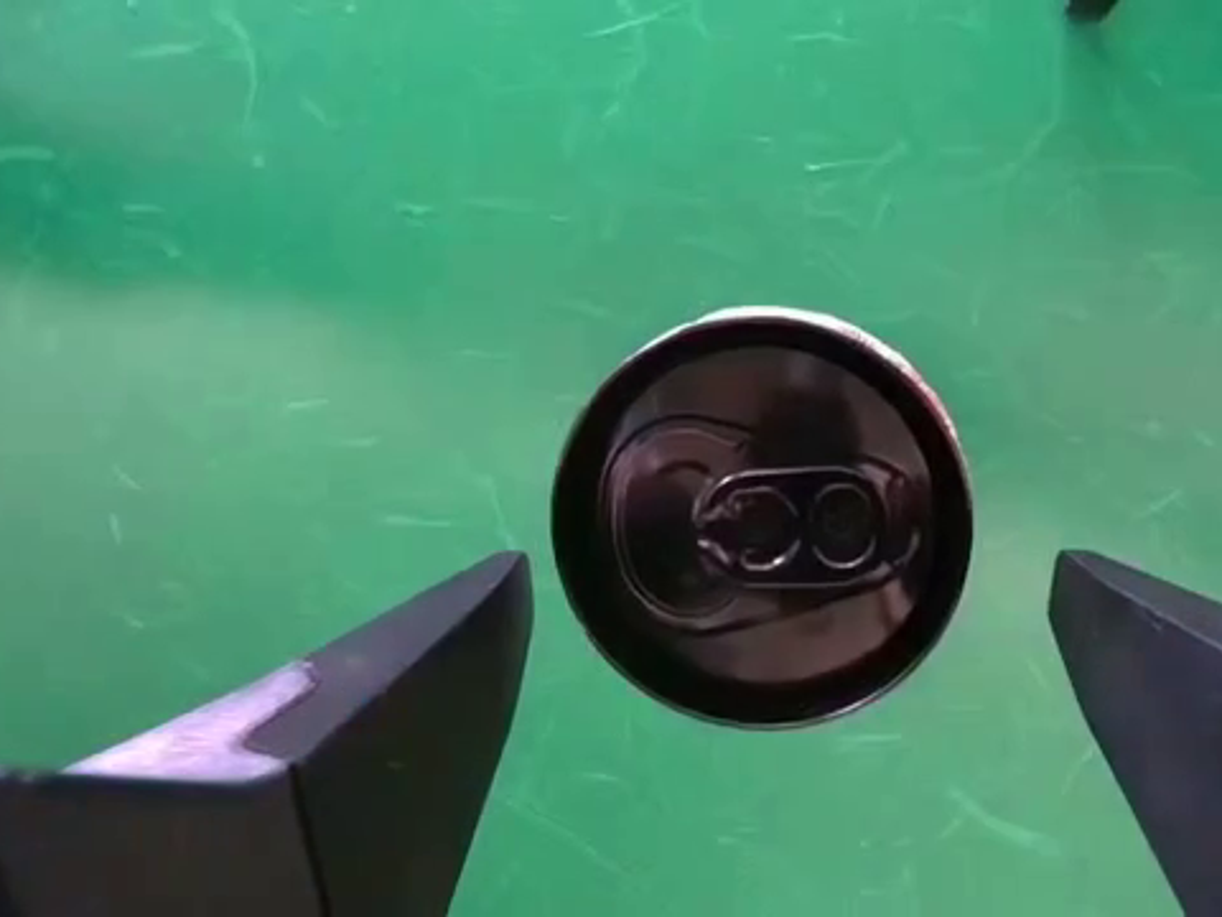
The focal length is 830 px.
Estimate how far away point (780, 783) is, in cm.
27.3
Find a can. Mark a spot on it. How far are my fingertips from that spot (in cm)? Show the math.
Where the fingertips would meet: at (815, 601), depth ~ 10.9 cm
Can: at (765, 485), depth ~ 10.5 cm
Ahead = object depth - fingertip depth = 10.5 - 10.9 = -0.4 cm
Right of the fingertips ~ -0.7 cm
Down from the fingertips ~ -1.5 cm
Distance = sqrt(ahead**2 + right**2 + down**2) = sqrt((-0.4)**2 + (-0.7)**2 + (-1.5)**2) = 1.7 cm
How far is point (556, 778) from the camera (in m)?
0.285
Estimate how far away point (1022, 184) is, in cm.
24.3
